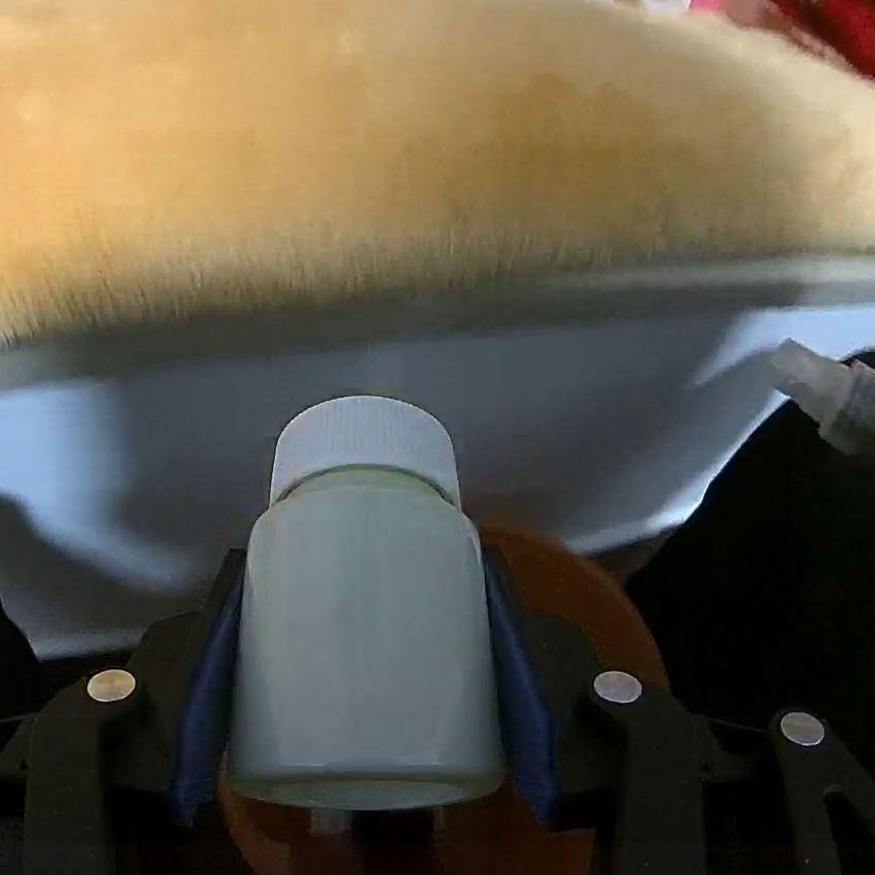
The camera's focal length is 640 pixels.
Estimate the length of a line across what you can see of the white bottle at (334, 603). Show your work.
Physical size ≈ 3.7 cm
Endpoints: (243, 603), (485, 603)
Size in the image = 485 - 243 = 242 px
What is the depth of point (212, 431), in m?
0.249
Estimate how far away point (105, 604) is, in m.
0.384
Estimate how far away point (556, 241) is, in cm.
16.9
